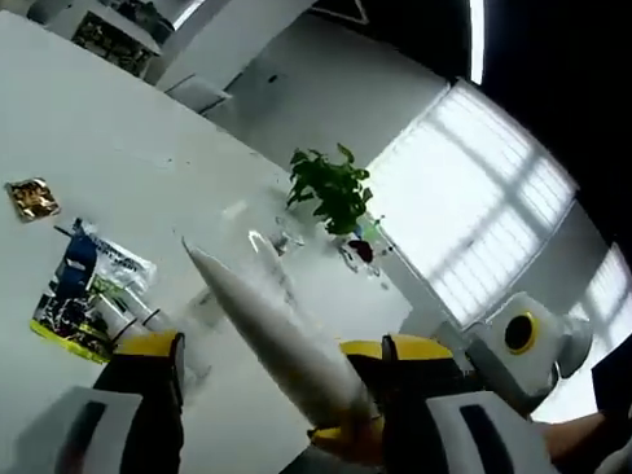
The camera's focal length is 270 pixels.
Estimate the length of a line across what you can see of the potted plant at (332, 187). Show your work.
Real size ~ 36.9 cm
Edges: (291, 161), (365, 207)
Size in the image = sqrt((365 - 291)**2 + (207 - 161)**2) = 87 px
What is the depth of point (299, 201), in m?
1.07
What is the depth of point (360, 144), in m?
2.68
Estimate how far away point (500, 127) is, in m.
2.00
